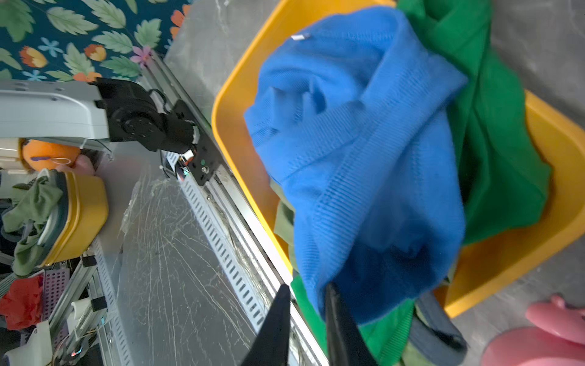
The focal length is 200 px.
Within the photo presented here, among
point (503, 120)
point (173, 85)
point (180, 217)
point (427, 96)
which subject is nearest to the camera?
point (427, 96)

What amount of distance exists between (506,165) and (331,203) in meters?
0.142

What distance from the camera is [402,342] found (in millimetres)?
157

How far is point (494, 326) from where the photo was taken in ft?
0.655

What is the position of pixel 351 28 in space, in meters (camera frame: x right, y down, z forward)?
(0.038, -0.108, 0.158)

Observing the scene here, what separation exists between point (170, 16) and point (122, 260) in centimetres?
60.2

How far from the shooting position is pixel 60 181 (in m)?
0.501

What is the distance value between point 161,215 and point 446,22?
1.827 ft

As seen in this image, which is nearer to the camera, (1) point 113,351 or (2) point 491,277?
(2) point 491,277

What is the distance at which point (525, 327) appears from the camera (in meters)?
0.185

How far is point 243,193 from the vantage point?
1.197 feet

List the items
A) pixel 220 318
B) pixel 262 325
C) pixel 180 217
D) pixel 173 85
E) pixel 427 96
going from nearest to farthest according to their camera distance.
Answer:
pixel 262 325
pixel 427 96
pixel 220 318
pixel 180 217
pixel 173 85

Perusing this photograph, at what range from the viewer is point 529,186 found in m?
0.146

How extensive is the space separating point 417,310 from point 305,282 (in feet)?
0.391

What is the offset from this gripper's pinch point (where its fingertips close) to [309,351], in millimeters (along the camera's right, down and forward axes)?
(1, -2, -33)

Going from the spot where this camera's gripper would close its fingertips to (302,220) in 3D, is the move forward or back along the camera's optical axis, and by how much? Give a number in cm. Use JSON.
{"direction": "forward", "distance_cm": 2.0}

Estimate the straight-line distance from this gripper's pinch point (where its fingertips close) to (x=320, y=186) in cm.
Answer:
5.0

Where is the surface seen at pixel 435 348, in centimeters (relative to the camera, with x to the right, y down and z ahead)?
(9.8, 11.7, 15.2)

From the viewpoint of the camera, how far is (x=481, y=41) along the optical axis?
144 millimetres

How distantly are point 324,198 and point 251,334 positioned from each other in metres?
0.322

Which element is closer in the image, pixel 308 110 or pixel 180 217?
pixel 308 110

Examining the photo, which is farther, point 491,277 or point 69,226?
point 69,226

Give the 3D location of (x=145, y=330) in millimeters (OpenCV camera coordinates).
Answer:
(-346, 312, 451)

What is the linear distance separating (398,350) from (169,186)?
489 millimetres

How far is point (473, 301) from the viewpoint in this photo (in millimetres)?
151

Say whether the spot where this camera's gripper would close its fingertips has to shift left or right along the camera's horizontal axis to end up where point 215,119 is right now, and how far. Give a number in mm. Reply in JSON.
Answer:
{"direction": "left", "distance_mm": 129}

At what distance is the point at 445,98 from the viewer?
12.4 centimetres
